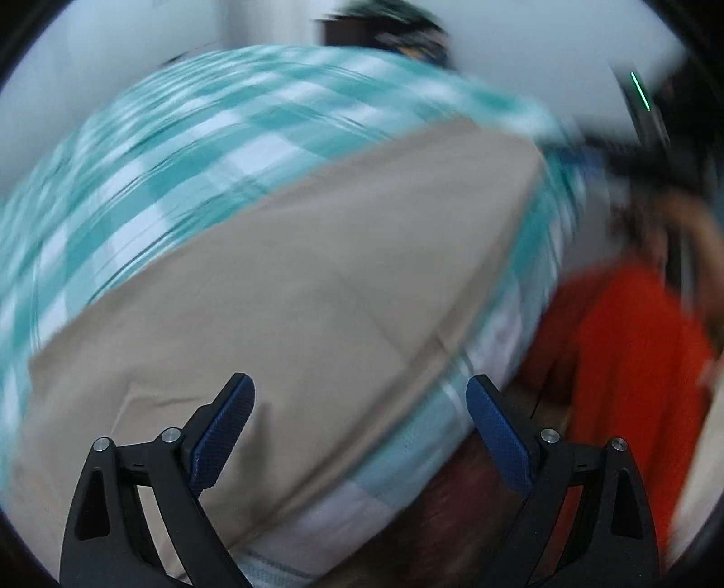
Could you estimate how far the point at (537, 288) is from the camera? I need it in mm.
234 mm from the camera.
How far is the point seen at (294, 290) away from the point at (354, 419)? I need it in mm.
My estimate is 87 mm.
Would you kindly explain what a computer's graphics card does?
A graphics card processes and produces the images that are shown on a computer's display.
Could you estimate how far the point at (338, 75) is from the camera? I need it in mm.
I'd say 446 mm.
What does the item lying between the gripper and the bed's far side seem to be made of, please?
It seems to be made of a soft woven fabric.
Estimate the distance between the camera and the point at (336, 126). I need it in mm.
Looks like 334 mm.
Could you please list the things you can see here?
I can see a beige piece of cloth, a teal and white checked cover, two dark gripper fingers with blue pads, some red fabric, a dark device with a green light, and a dark object with things on top in the background.
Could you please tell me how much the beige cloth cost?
I'm sorry, but the photo doesn't show what the beige cloth cost.
